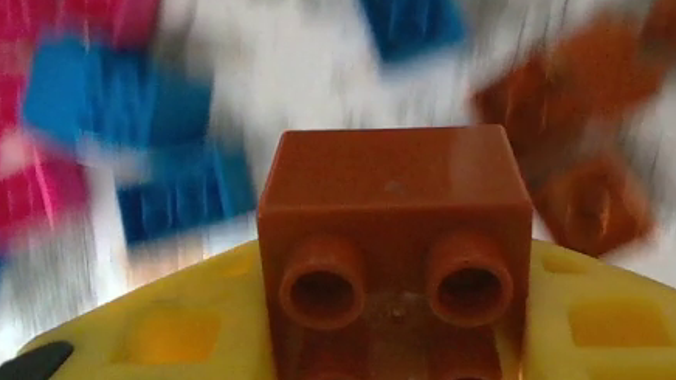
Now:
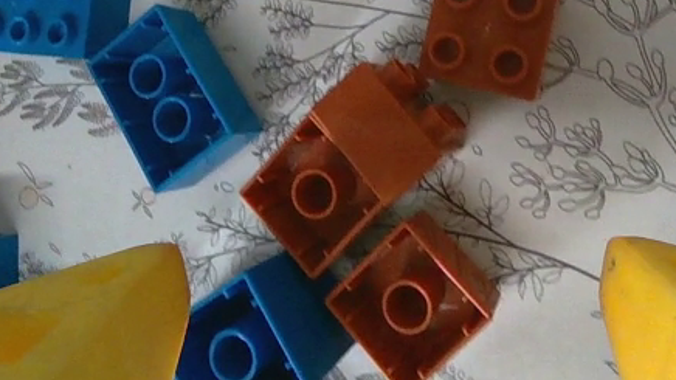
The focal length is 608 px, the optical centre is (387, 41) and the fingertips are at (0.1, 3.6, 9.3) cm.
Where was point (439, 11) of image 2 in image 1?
out of view
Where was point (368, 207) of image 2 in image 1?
[563, 130]
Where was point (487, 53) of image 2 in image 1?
out of view
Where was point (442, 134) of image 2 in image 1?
[644, 89]
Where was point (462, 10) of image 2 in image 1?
out of view
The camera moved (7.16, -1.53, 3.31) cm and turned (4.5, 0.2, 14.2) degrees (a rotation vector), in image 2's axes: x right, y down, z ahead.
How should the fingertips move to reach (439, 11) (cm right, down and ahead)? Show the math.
Same point in image 1: out of view, so can't triangulate
Estimated depth ≈ 16.1 cm
Right of the camera = (x − centre x) × depth / focal length = (439 − 387) × 16.1 / 608 = 1.4 cm
Down from the camera = (y − centre y) × depth / focal length = (11 − 41) × 16.1 / 608 = -0.8 cm
Offset = (right, down, depth) − fingertips = (1.4, -0.8, 16.1) − (0.1, 3.6, 9.3) = (1.3, -4.4, 6.8) cm
Between the fingers? no
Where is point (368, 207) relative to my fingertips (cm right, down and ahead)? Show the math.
Same point in image 1: (563, 130)
Lens distortion: small
Corrected for the turn = (563, 130) rotated by (-4.5, -0.2, -14.2) degrees = (585, 132)
Parallax in x = 585 − 368 = 217 px
Pixels from centre = 585 − 387 = 198 px
Depth = (focal length × move right − pixels from centre × move ahead) / parallax = (608 × 7.16 − 198 × 3.31) / 217 = (4353.28 − 655.38) / 217 = 3697.9 / 217 = 17.0 cm
Right of the camera = (x − centre x) × depth / focal length = (368 − 387) × 17.0 / 608 = -0.5 cm
Down from the camera = (y − centre y) × depth / focal length = (207 − 41) × 17.0 / 608 = 4.6 cm
Offset = (right, down, depth) − fingertips = (-0.5, 4.6, 17.0) − (0.1, 3.6, 9.3) = (-0.6, 1.0, 7.7) cm
Between the fingers? no
